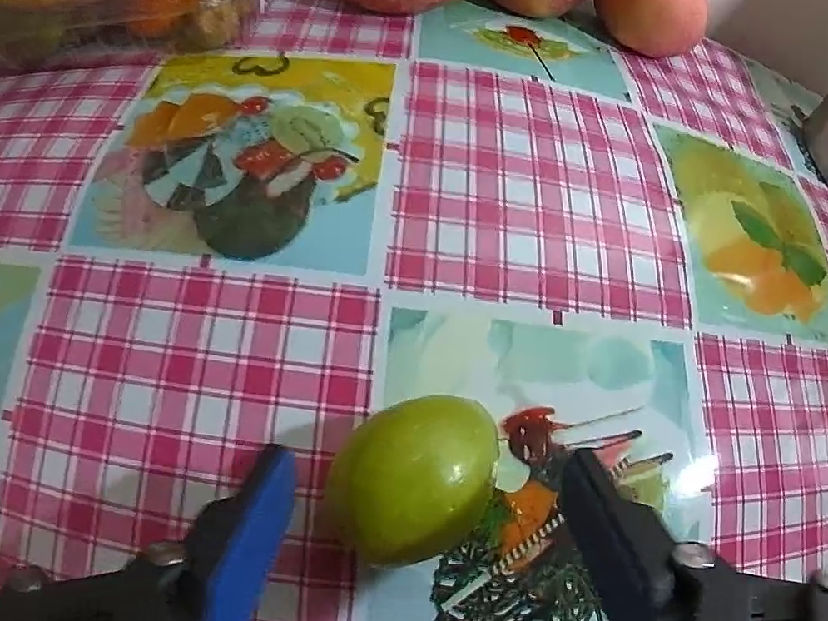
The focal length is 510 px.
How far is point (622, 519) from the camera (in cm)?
7.7
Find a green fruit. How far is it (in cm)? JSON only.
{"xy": [412, 489], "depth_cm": 11.3}
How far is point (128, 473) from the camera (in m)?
0.132
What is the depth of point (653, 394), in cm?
17.1
